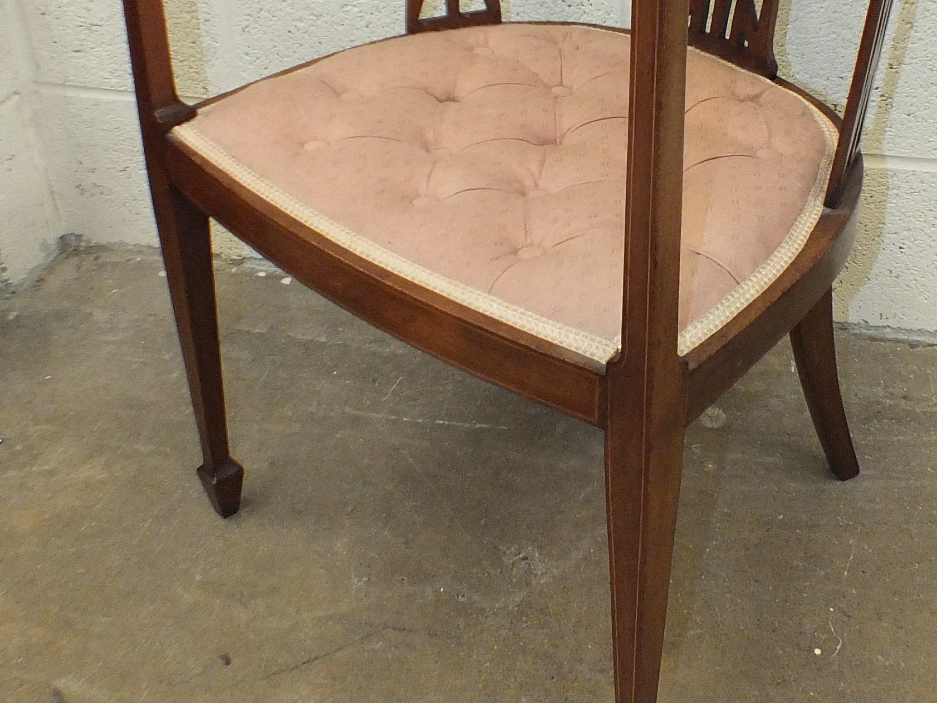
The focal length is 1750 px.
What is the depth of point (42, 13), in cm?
175.6
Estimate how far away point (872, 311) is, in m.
1.747
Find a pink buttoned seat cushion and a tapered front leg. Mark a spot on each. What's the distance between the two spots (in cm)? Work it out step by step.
Pink buttoned seat cushion: pixel (527, 172), depth ≈ 123.9 cm
Tapered front leg: pixel (650, 366), depth ≈ 107.4 cm
Offset across the image ≈ 14.8 cm
Depth offset = 123.9 − 107.4 = 16.5 cm
Distance = √(offset across the image² + depth offset²) = √(14.8² + 16.5²) = 22.2 cm
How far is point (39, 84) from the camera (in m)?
1.804
